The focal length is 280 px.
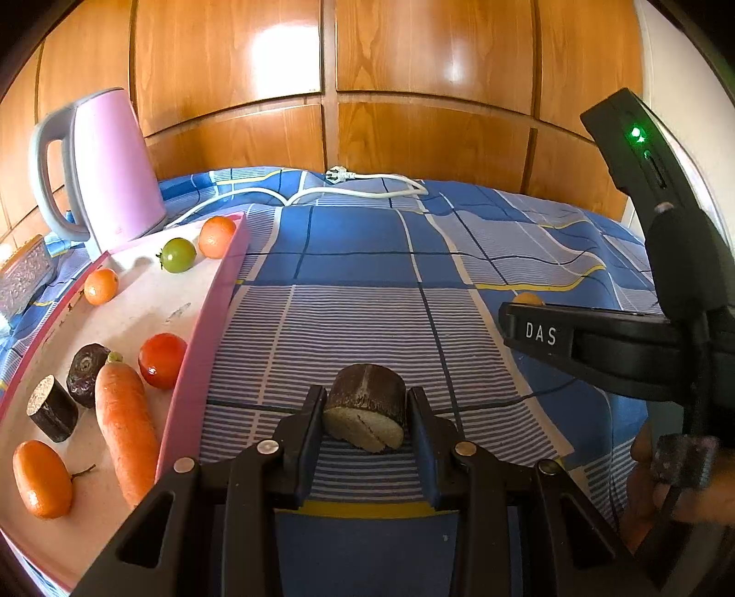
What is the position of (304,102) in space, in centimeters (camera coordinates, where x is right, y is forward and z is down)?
(-10.0, 35.6, -35.9)

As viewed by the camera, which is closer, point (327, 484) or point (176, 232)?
point (327, 484)

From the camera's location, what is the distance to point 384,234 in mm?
269

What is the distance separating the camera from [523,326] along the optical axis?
90 millimetres

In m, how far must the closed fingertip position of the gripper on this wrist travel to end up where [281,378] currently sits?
0.043

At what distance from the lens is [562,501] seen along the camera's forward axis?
0.048 meters

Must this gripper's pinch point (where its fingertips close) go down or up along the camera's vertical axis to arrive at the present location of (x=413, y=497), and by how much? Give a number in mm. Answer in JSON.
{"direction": "down", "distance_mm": 33}

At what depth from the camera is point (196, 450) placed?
0.095 m

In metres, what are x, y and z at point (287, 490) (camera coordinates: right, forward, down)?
(-0.020, 0.062, 0.044)

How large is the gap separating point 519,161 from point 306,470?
1.941 feet

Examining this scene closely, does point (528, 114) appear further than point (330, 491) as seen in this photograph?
Yes

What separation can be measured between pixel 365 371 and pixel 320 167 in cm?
44.0

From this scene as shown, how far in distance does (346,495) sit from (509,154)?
576mm

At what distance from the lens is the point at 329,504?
0.292 ft

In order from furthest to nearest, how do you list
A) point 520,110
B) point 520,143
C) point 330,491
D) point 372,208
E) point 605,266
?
point 520,143 → point 520,110 → point 372,208 → point 605,266 → point 330,491

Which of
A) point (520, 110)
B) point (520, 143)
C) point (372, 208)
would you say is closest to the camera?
point (372, 208)

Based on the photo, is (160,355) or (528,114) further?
(528,114)

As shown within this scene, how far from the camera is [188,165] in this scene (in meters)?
0.390

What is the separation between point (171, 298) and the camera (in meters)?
0.184

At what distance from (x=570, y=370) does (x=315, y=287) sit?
6.74 inches

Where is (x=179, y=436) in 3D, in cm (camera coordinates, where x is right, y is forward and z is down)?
(-7.0, 8.3, 4.4)

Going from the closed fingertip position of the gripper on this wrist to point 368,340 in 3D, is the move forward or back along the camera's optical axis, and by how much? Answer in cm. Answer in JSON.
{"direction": "forward", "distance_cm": 3.0}

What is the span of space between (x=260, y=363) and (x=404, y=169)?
0.435 metres

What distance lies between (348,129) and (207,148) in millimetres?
254

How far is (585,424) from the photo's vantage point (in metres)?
0.107

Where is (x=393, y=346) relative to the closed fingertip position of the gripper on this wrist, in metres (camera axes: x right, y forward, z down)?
(0.016, 0.027, -0.020)

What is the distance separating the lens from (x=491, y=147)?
16.23 inches
